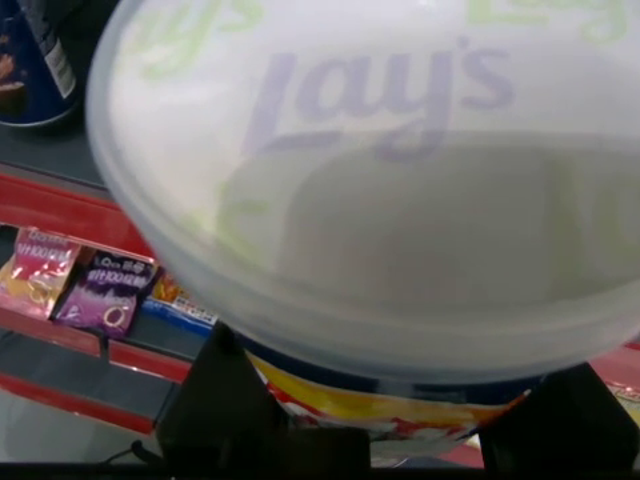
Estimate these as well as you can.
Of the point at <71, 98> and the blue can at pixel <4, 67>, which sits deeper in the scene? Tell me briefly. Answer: The point at <71, 98>, I'd say.
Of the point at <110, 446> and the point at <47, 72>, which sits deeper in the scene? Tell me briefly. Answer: The point at <110, 446>, I'd say.
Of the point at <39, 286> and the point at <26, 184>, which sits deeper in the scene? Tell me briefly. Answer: The point at <39, 286>, I'd say.
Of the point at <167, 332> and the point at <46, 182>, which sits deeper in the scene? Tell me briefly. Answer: The point at <167, 332>, I'd say.
